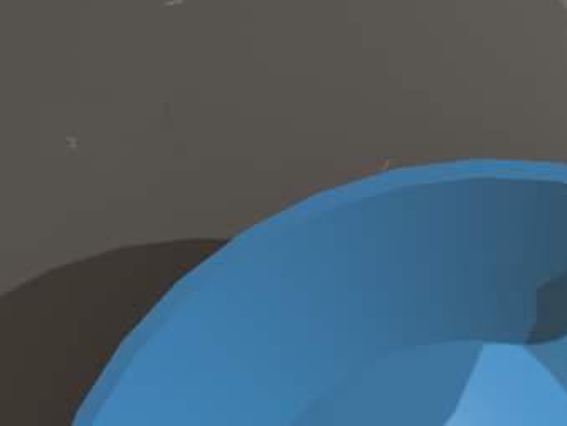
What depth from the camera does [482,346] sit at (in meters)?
0.175

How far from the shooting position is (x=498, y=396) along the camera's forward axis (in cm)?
17.5

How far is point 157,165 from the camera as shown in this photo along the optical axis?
0.177 m

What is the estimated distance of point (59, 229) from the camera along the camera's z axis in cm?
17.8

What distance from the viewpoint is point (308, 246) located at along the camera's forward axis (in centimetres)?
15.6

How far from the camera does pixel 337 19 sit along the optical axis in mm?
176

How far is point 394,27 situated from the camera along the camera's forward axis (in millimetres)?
176

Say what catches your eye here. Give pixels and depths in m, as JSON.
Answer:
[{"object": "plate", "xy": [483, 396], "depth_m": 0.175}]
